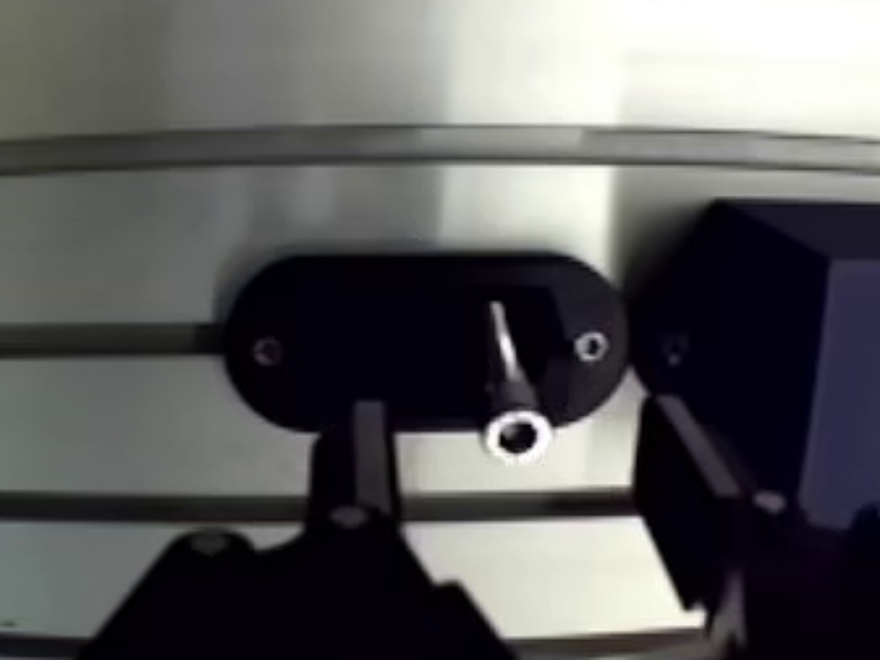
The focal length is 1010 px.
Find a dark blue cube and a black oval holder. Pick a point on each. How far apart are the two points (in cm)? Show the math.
Dark blue cube: pixel (876, 362), depth ~ 18.9 cm
Black oval holder: pixel (365, 336), depth ~ 24.7 cm
Difference in the image plane ~ 10.6 cm
Depth difference = 24.7 - 18.9 = 5.8 cm
Total distance = sqrt(difference in the image plane**2 + depth difference**2) = sqrt(10.6**2 + 5.8**2) = 12.1 cm
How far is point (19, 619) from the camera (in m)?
0.289
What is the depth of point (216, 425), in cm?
27.0
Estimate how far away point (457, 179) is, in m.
0.251
